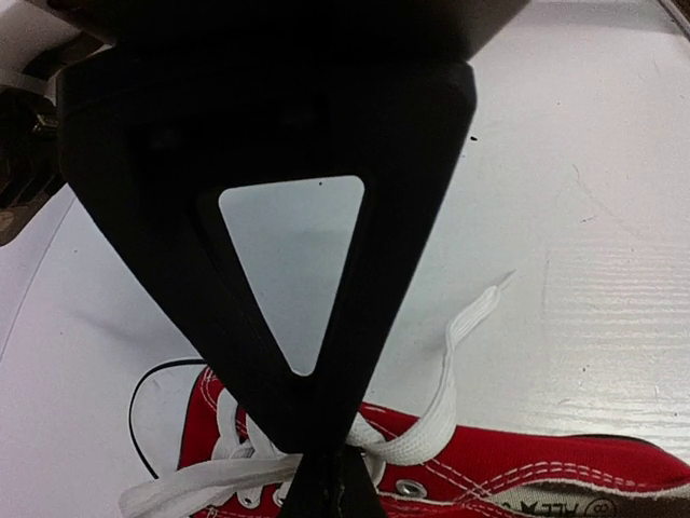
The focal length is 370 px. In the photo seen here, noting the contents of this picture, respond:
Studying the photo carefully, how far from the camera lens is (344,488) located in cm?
6.4

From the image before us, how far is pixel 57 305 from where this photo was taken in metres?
0.308

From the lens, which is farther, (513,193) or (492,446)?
(513,193)

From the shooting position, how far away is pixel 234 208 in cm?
26.5

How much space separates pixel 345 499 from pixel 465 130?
0.068m

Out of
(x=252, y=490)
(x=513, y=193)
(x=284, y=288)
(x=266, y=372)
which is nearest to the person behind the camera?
(x=266, y=372)

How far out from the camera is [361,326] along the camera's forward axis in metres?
0.062

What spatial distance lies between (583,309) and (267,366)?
14.8 cm

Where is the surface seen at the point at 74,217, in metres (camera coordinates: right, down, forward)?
(-0.336, -0.045, 0.390)

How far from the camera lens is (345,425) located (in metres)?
0.073

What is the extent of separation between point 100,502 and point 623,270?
0.347 metres

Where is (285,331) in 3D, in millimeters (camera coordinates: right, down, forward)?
(-28, 44, 196)

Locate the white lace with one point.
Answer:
(440, 419)

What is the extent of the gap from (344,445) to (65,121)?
0.289 feet

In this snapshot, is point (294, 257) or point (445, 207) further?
point (294, 257)

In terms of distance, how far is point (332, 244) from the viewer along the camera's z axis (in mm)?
214

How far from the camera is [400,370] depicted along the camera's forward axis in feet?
0.535

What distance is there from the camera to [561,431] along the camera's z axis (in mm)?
122
